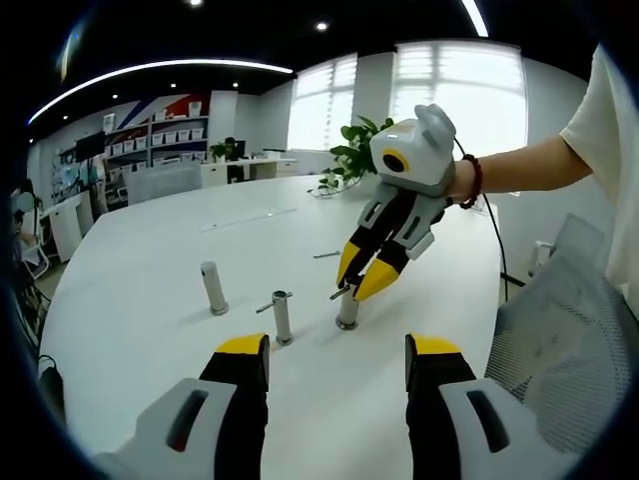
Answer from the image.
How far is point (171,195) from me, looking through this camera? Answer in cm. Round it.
Approx. 78 centimeters.

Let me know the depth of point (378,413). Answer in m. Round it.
Approx. 0.13 meters.

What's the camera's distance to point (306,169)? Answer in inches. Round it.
Approx. 150 inches.

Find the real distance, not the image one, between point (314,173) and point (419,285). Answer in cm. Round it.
Approx. 366 centimeters.

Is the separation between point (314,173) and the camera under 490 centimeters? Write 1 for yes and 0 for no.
1

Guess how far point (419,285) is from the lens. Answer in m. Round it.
Approx. 0.32 meters.

